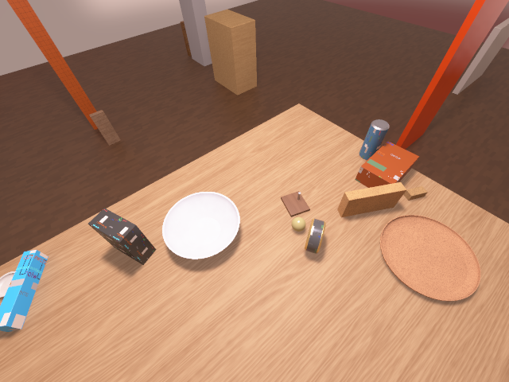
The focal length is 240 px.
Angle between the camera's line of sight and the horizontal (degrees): 52
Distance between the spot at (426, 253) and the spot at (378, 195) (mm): 187
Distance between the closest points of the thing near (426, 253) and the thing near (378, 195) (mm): 39
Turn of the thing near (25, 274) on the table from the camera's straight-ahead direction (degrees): 8
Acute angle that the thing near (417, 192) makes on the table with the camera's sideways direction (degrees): 14
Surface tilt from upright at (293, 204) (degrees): 90
